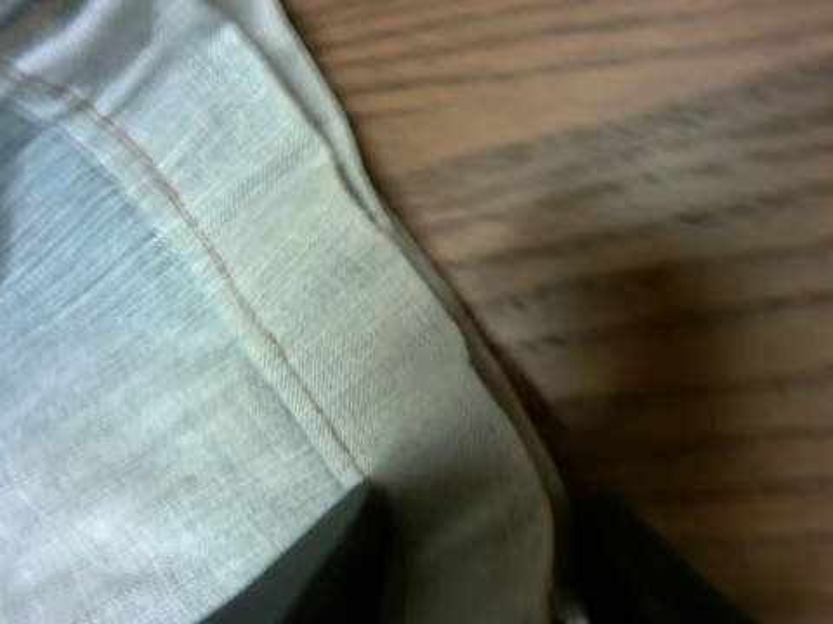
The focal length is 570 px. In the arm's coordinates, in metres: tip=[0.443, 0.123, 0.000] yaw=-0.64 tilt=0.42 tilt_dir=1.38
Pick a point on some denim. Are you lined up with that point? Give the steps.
Denim: at (202, 357)
Spot straight below the gripper: (479, 515)
Error right in the picture ~ -0.054 m
Error up in the picture ~ 0.024 m
Picture right, in the arm's axes = (cos(yaw), sin(yaw)) = (cos(-0.64), sin(-0.64)) = (0.802, -0.597)
Picture up, in the arm's axes = (-sin(yaw), cos(yaw)) = (0.597, 0.802)
Move = error right * picture right + error up * picture up = -0.054 * (0.802, -0.597) + 0.024 * (0.597, 0.802) = (-0.029, 0.051) m
Target = tip + move = (0.443, 0.123) + (-0.029, 0.051) = (0.414, 0.174) m
Distance to move = sqrt((-0.029)**2 + 0.051**2) = 0.059 m
Lined up (within 0.02 m)? 0.059 >= 0.02, so no
